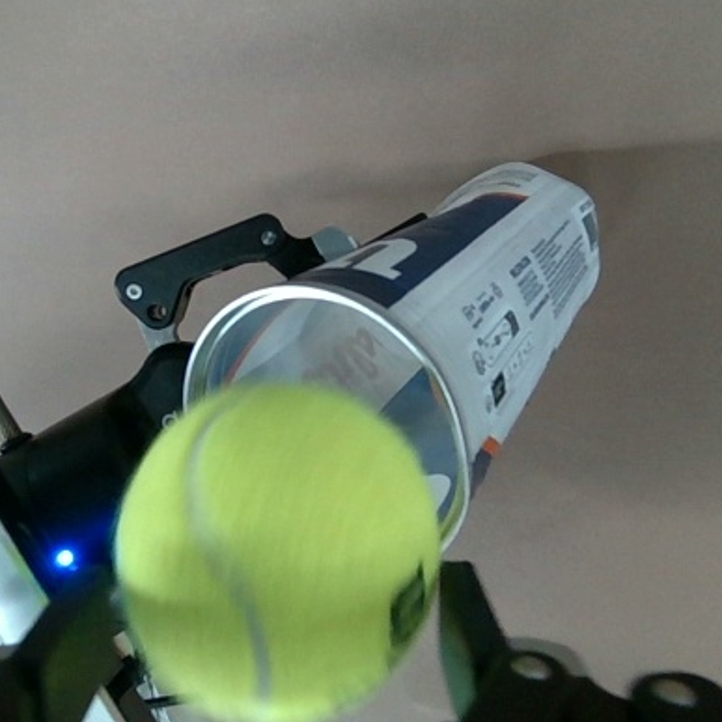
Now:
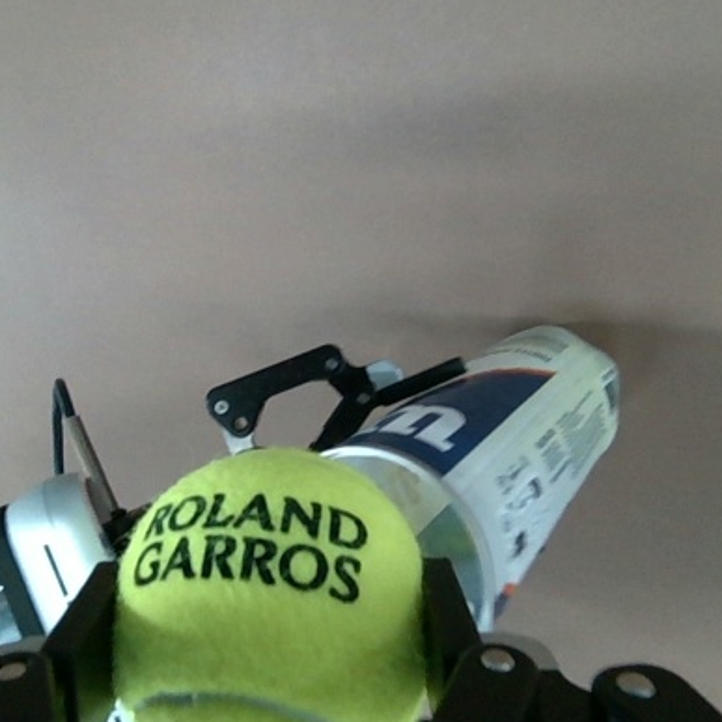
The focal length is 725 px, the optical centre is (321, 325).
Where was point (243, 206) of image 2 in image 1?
[147, 74]
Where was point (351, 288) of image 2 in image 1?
[282, 153]
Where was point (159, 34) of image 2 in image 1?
out of view
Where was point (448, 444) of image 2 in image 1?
[395, 273]
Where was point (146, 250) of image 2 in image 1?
[49, 148]
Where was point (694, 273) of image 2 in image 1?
[680, 67]
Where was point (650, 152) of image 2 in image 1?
out of view
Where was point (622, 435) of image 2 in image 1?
[605, 277]
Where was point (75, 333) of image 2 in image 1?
out of view
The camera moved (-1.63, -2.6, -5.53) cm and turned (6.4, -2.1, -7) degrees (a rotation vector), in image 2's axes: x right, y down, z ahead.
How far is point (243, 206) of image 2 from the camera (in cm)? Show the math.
In image 1: (147, 74)
Lens distortion: small
Corrected for the turn = (147, 74) rotated by (-6.4, 2.1, 7) degrees = (206, 146)
Shift in y = 146 − 206 = -60 px
Pixels from centre = 146 − 325 = -179 px
Depth = (focal length × move down − pixels from centre × move ahead) ÷ shift = (725 × (-2.6) − (-179) × (-5.53)) ÷ (-60) = (-1885 − 989.87) ÷ (-60) = -2874.87 ÷ (-60) = 47.9 cm
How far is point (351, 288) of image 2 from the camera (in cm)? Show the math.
In image 1: (282, 153)
Lens distortion: small
Corrected for the turn = (282, 153) rotated by (-6.4, 2.1, 7) degrees = (325, 235)
Shift in y = 235 − 288 = -53 px
Pixels from centre = 235 − 325 = -90 px
Depth = (focal length × move down − pixels from centre × move ahead) ÷ shift = (725 × (-2.6) − (-90) × (-5.53)) ÷ (-53) = (-1885 − 497.7) ÷ (-53) = -2382.7 ÷ (-53) = 45.0 cm
